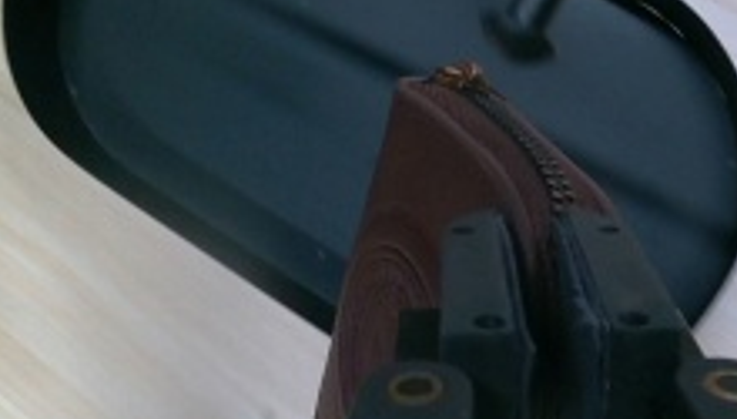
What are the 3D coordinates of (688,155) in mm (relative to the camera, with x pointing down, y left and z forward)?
(-18, -107, 233)

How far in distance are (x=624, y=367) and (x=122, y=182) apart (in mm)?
273

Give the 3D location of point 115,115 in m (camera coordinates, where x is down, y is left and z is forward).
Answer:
(-0.039, 0.103, 0.319)

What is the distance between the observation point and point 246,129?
296 mm

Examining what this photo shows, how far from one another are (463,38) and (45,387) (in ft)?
0.738

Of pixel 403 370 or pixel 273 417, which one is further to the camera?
pixel 273 417

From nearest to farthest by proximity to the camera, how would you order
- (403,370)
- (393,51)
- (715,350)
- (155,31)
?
(403,370)
(715,350)
(393,51)
(155,31)

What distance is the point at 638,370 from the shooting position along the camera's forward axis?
0.076 m

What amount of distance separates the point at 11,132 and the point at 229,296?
0.420 feet

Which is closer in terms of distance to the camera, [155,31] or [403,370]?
[403,370]

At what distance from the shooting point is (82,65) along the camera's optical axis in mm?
327

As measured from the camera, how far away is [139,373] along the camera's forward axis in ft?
1.005

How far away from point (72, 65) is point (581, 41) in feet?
0.702

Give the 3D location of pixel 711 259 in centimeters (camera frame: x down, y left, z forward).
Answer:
(1.7, -11.4, 22.9)

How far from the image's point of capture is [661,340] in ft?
0.246

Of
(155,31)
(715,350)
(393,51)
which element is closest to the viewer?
(715,350)

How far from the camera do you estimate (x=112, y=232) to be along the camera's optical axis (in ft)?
1.036

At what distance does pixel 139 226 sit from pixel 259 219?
5.5cm

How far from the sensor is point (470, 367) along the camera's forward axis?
7.8cm

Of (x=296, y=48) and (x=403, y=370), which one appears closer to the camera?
(x=403, y=370)

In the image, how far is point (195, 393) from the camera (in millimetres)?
296

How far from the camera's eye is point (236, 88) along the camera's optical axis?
0.982ft

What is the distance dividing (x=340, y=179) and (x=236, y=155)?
1.80 inches
